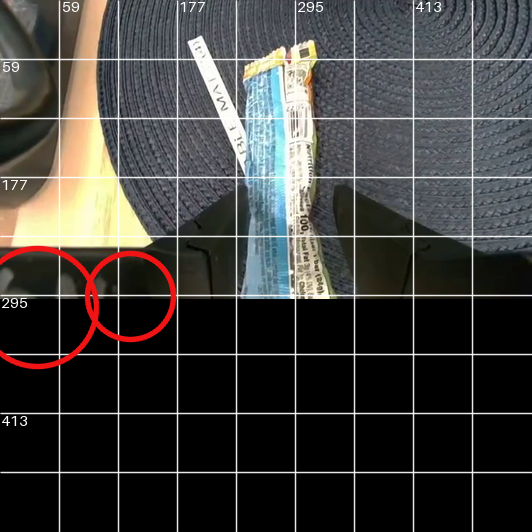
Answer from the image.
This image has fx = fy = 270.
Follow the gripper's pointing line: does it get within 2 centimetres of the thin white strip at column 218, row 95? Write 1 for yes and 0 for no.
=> 0
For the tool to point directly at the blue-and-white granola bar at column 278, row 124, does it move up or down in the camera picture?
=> up
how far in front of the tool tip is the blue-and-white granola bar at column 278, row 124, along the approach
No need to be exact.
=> 3 centimetres
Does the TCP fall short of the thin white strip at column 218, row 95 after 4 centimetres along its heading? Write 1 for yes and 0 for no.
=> 1
